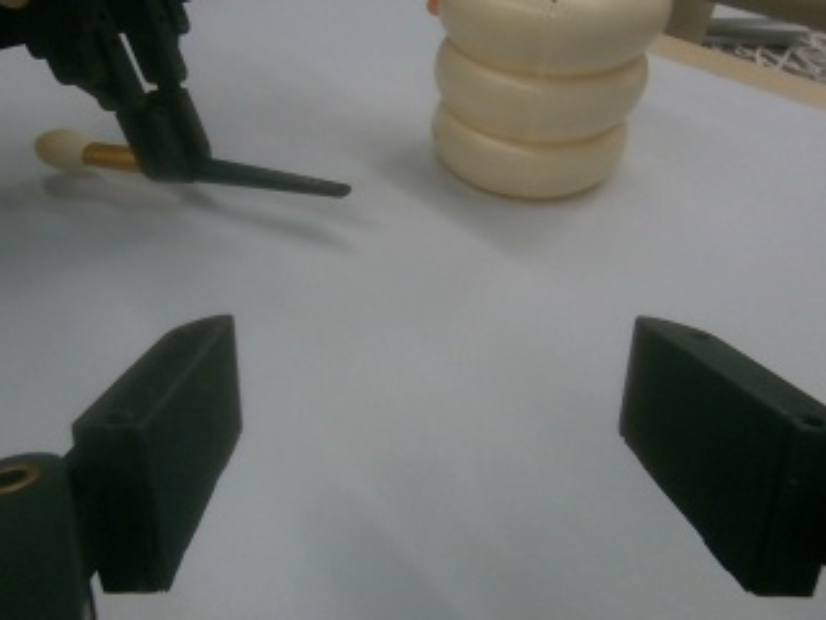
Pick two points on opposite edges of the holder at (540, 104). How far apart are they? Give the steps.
Actual span: about 9.2 cm
Edge pixels: (440, 99), (638, 99)
Apparent span = 638 - 440 = 198 px
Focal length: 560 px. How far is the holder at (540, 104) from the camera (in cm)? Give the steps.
Distance = focal length * actual span / apparent span = 560 * 9.2 / 198 = 26.0 cm
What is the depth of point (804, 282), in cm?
24.7
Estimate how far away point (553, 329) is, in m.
0.231
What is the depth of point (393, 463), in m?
0.191
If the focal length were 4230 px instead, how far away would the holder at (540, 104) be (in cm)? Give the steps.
Distance = focal length * actual span / apparent span = 4230 * 9.2 / 198 = 196.5 cm
